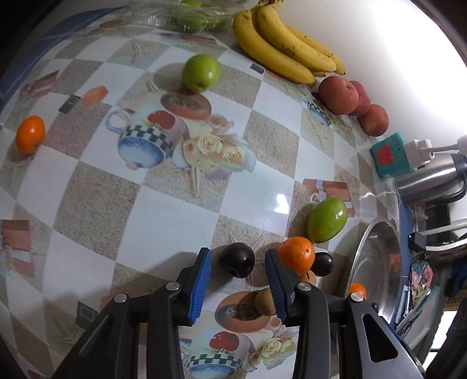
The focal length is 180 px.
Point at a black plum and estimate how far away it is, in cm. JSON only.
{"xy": [237, 258], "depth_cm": 11.7}
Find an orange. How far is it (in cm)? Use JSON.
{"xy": [295, 252], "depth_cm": 13.0}
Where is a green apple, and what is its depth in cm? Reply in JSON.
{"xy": [201, 70], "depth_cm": 13.0}
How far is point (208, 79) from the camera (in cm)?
13.7
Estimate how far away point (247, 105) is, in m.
0.179
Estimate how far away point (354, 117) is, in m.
0.309
